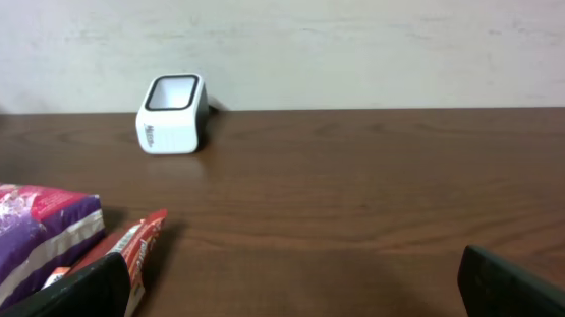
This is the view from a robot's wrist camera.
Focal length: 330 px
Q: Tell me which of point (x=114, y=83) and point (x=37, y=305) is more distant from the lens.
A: Point (x=114, y=83).
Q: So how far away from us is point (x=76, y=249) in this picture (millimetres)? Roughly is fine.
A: 315 mm.
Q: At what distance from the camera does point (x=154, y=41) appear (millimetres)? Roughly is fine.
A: 566 mm.
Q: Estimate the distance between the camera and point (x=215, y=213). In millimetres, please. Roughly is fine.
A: 370 mm.
